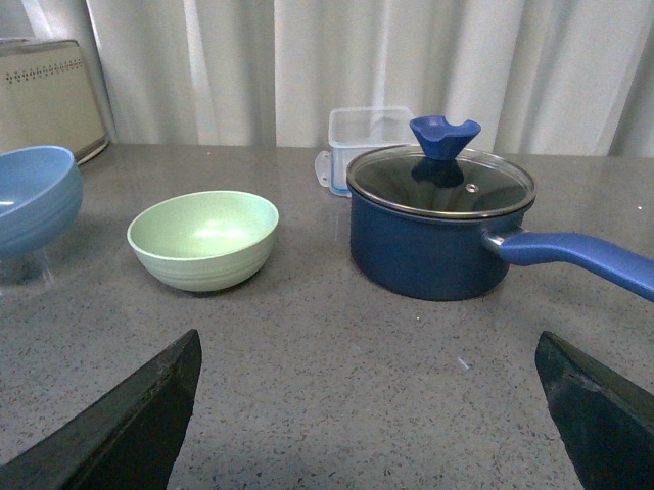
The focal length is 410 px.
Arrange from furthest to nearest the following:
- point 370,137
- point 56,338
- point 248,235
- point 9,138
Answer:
point 370,137, point 9,138, point 248,235, point 56,338

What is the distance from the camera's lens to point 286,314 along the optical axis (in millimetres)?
340

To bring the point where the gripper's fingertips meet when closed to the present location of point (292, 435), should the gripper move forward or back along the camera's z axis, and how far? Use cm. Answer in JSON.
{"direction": "forward", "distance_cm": 14.3}

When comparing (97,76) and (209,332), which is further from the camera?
(97,76)

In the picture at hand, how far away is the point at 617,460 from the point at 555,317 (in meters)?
0.29

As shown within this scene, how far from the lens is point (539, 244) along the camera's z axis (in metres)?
0.27

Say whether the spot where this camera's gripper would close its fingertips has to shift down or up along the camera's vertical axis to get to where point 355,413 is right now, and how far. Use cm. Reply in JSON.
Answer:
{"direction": "down", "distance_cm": 8.1}

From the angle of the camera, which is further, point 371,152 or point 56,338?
point 371,152

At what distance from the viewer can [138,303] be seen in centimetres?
35.3

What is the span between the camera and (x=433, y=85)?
2.257 ft

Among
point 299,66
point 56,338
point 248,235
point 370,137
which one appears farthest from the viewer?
point 370,137

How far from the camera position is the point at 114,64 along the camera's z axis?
0.68 m

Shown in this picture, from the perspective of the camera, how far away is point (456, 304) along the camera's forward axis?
35.0cm

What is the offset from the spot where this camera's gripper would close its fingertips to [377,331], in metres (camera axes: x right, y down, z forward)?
(0.032, 0.042, 0.222)

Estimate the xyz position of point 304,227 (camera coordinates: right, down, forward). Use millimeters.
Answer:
(-27, -27, 475)

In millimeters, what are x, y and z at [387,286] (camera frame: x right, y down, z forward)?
(54, 32, 364)

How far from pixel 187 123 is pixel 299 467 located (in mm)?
677

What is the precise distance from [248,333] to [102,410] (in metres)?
0.25

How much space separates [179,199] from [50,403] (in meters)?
0.21

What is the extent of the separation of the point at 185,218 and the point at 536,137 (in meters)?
0.62

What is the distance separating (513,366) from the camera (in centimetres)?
29.0

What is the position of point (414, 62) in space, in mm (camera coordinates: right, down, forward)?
(140, -303, 654)

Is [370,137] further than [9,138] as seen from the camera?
Yes

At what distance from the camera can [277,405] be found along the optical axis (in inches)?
10.30

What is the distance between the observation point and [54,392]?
0.27m

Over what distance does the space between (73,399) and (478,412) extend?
0.867 ft

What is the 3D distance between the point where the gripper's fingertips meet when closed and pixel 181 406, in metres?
0.04
